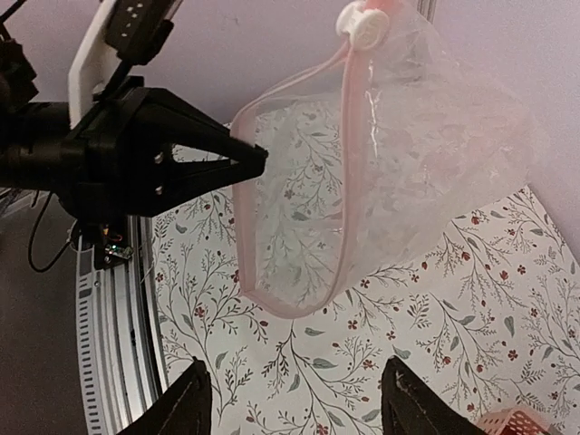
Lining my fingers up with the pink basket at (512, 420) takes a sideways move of 10.5 inches to the right.
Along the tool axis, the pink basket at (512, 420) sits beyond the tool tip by 2.2 inches.
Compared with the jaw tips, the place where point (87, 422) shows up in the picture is lower.
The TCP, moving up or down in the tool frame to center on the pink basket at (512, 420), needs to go 9.6 inches down.
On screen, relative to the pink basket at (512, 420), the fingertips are higher.
